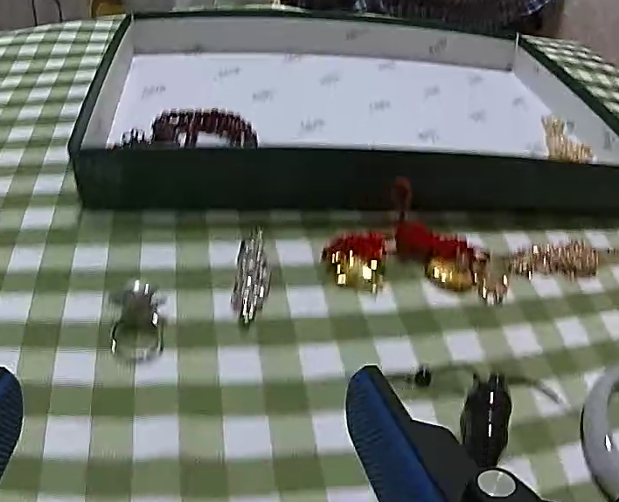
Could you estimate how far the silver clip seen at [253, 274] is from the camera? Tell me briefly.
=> It's 21.6 centimetres away.
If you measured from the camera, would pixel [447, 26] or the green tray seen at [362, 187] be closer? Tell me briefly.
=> The closer one is the green tray seen at [362, 187].
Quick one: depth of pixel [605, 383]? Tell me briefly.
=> Close to 19.2 centimetres.
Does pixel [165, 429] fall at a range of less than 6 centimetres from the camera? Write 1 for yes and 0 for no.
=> 0
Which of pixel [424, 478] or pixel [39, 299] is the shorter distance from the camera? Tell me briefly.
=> It's pixel [424, 478].
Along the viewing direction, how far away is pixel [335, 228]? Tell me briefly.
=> Looks like 24.8 centimetres.
